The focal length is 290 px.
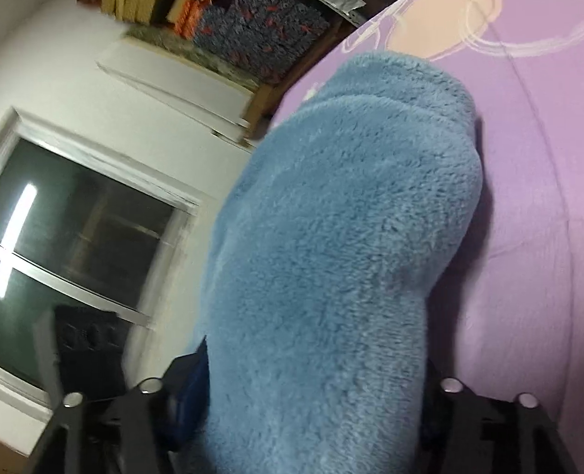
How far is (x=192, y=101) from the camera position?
1119 millimetres

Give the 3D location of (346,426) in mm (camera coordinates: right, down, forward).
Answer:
(14, 49, 61)

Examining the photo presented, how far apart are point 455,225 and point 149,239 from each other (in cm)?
127.5

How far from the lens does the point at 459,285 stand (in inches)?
4.44

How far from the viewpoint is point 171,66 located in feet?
3.550

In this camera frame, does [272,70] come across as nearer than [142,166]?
No

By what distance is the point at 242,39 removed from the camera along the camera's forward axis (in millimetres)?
1060

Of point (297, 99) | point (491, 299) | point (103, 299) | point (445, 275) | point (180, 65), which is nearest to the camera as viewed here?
point (491, 299)

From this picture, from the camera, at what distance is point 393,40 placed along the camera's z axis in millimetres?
260

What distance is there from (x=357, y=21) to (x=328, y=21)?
0.179 meters

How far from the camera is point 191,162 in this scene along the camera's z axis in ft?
3.807

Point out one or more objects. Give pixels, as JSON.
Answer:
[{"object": "purple blanket", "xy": [558, 188]}, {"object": "dark window", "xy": [73, 252]}]

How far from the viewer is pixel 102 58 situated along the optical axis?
35.72 inches

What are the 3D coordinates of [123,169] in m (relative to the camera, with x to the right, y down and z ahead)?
(-0.731, -0.308, 1.054)

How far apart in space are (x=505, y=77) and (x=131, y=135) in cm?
127.4

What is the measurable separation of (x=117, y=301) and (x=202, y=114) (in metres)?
0.906

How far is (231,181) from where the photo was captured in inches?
48.96

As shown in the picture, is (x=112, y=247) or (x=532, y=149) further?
(x=112, y=247)
